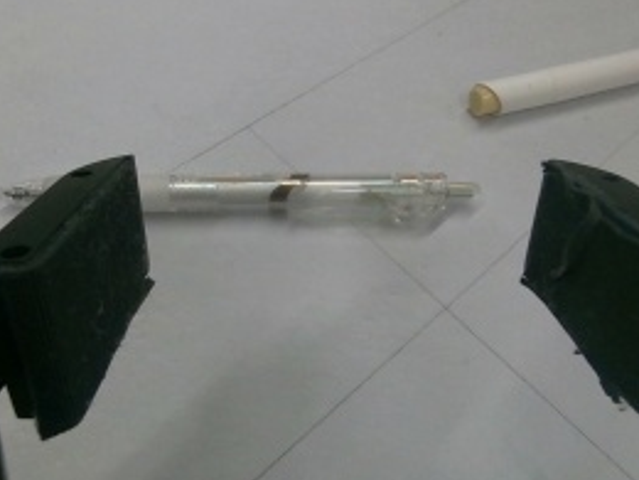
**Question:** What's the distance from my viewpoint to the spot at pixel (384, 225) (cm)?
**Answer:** approximately 17.0 centimeters

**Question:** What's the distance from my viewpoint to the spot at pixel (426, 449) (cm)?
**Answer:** approximately 13.3 centimeters

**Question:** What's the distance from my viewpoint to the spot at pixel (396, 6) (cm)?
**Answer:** approximately 23.3 centimeters

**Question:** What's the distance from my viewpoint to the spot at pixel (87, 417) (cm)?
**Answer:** approximately 13.3 centimeters

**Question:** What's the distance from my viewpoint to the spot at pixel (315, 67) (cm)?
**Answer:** approximately 20.9 centimeters

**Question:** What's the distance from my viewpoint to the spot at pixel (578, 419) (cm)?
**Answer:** approximately 13.9 centimeters

